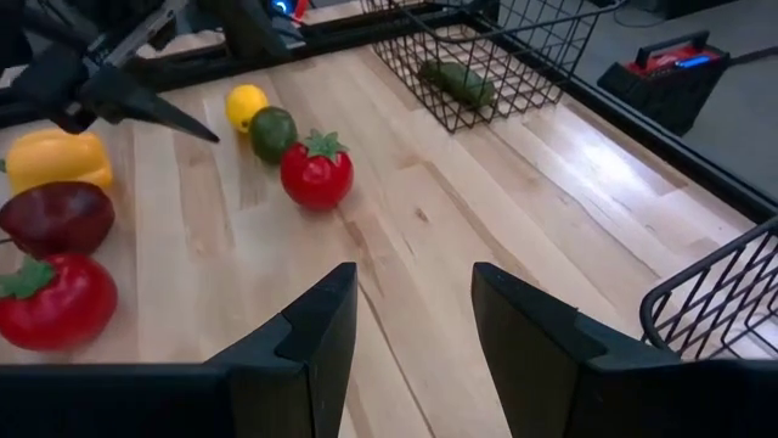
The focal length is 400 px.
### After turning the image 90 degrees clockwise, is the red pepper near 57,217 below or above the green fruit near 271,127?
Above.

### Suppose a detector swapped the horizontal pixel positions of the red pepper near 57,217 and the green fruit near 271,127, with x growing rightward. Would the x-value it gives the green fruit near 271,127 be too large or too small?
Too small.

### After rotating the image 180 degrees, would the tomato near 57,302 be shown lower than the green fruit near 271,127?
No.

